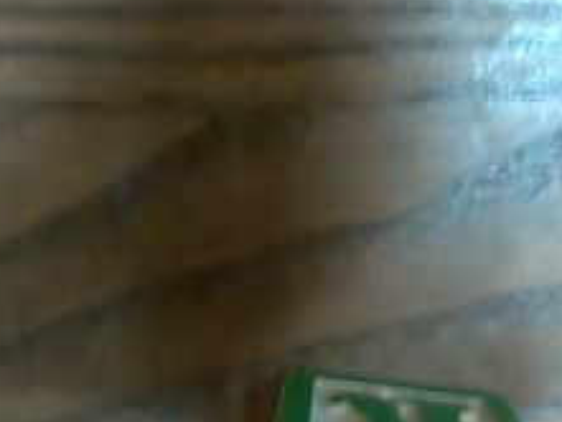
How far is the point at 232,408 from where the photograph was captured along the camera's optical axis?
0.372 ft

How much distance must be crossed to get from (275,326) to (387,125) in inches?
1.20

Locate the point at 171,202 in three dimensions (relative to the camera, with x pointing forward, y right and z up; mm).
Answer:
(109, -14, 1)

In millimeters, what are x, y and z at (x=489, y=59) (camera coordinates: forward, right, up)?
(102, 26, 19)

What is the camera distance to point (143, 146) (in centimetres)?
10.8

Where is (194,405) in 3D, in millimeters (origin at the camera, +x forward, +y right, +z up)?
(114, -11, -27)

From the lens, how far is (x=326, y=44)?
0.342ft

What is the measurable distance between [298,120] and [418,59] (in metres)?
0.02

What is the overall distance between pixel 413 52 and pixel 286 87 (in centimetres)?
1.7

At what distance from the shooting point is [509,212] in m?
0.11

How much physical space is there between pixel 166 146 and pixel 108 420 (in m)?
0.04

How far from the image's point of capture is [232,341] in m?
0.11

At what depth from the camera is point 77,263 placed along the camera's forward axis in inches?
4.40

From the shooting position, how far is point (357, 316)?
110 millimetres

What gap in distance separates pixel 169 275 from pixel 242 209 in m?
0.01

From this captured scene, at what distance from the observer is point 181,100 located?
107mm

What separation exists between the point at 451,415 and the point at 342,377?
0.01 m

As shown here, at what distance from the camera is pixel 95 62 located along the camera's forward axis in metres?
0.11
